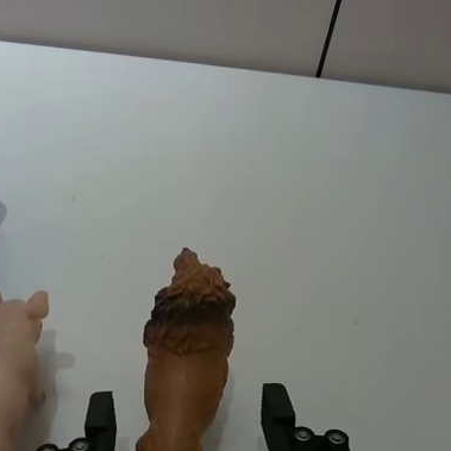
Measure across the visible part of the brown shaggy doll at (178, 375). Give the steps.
True span ≈ 2.9 cm
Edge pixels: (145, 373), (227, 379)
Span in the image = sqrt((227 - 145)^2 + (379 - 373)^2) = 82 px
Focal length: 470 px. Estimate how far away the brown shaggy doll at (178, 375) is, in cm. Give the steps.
Distance = focal length * true span / span in the image = 470 * 2.9 / 82 = 16.6 cm
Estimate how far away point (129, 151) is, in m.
0.340
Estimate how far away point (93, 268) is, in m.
0.268
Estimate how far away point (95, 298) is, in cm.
25.5
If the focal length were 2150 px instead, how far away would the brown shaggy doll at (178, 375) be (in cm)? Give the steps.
Distance = focal length * true span / span in the image = 2150 * 2.9 / 82 = 76.0 cm
